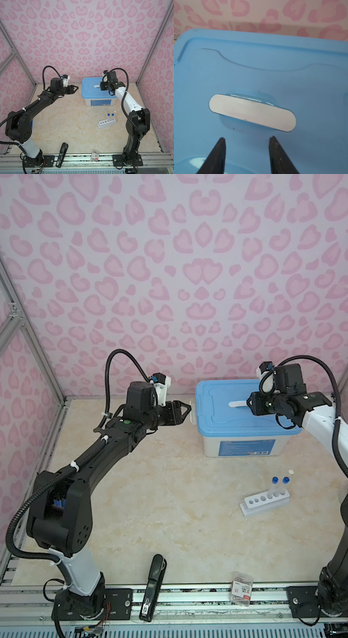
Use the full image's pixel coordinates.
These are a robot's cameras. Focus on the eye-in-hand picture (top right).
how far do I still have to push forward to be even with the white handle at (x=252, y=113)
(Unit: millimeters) Still 47 mm.
